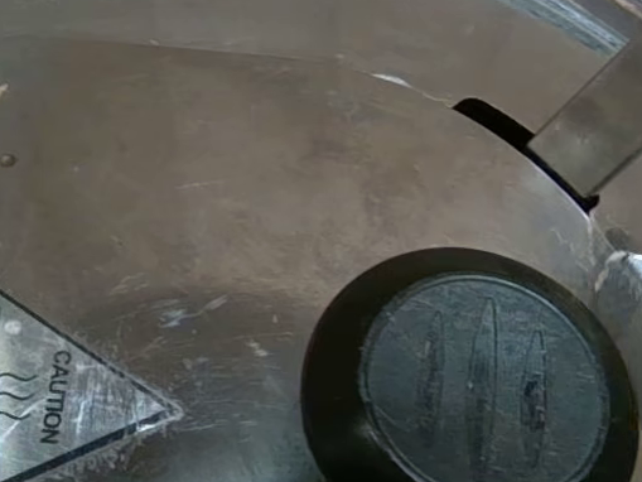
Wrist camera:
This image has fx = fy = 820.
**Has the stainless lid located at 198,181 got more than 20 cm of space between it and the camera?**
no

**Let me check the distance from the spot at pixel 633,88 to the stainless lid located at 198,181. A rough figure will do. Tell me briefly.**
Looks like 8 cm.

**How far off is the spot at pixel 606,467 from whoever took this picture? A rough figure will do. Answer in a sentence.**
It's about 10 cm away.

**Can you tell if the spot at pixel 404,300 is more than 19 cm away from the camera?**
no

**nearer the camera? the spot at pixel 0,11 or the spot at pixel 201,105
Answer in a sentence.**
It looks like the spot at pixel 201,105 is nearer.

